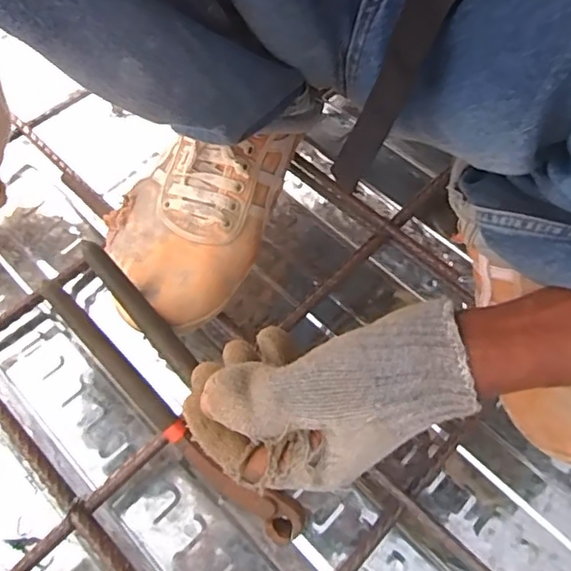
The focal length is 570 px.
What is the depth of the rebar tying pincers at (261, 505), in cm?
36.3
